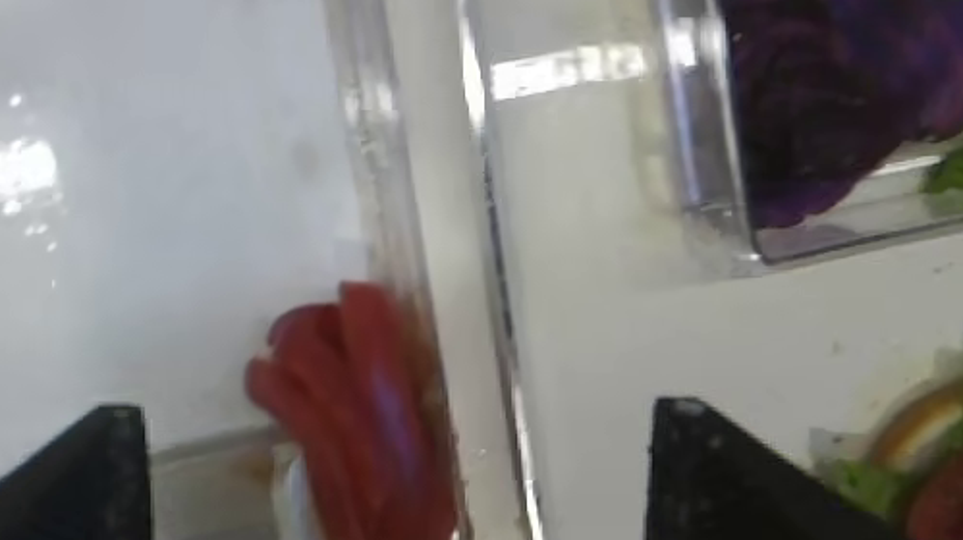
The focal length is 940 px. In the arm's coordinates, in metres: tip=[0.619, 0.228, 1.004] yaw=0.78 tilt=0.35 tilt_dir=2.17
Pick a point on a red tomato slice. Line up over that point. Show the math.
Red tomato slice: at (273, 390)
Going straight down, the gripper lands at: (361, 344)
Gap right in the image: about -0.023 m
Gap up in the image: about -0.012 m
Image right, in the arm's axes = (cos(yaw), sin(yaw)) = (cos(0.78), sin(0.78)) = (0.711, 0.703)
Image up, in the arm's axes = (-sin(yaw), cos(yaw)) = (-0.703, 0.711)
Move = gap right * image right + gap up * image up = -0.023 * (0.711, 0.703) + (-0.012) * (-0.703, 0.711) = (-0.008, -0.025) m
Goal = tip + move = (0.619, 0.228) + (-0.008, -0.025) = (0.611, 0.203) m
Distance to move = sqrt((-0.008)^2 + (-0.025)^2) = 0.026 m
Already lined up (within 0.02 m)? 0.026 >= 0.02, so no
